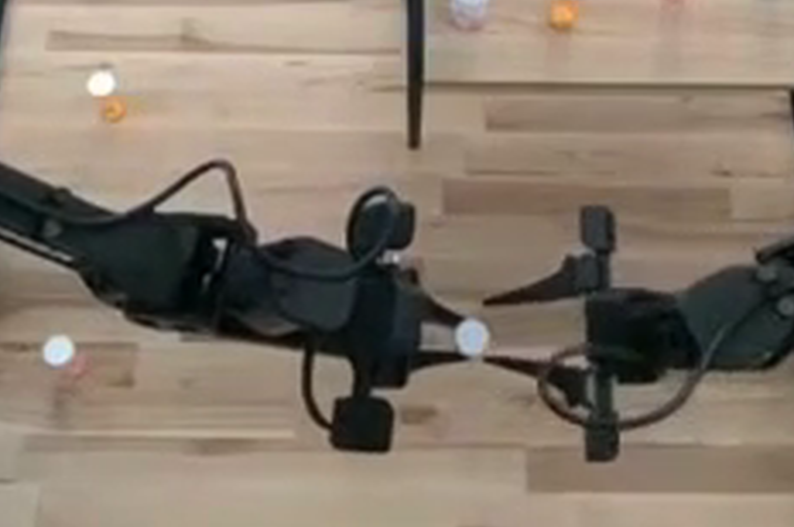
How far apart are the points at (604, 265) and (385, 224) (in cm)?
16.5
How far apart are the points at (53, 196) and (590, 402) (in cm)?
39.7
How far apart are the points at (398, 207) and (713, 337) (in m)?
0.256
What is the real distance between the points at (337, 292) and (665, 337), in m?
0.232
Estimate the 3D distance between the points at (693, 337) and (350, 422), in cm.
25.1
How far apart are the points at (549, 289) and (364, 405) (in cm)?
15.8
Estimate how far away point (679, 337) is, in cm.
74.9
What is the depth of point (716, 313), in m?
0.677
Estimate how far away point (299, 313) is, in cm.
69.4
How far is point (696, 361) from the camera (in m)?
0.752
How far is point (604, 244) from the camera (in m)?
0.777
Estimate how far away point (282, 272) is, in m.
0.699
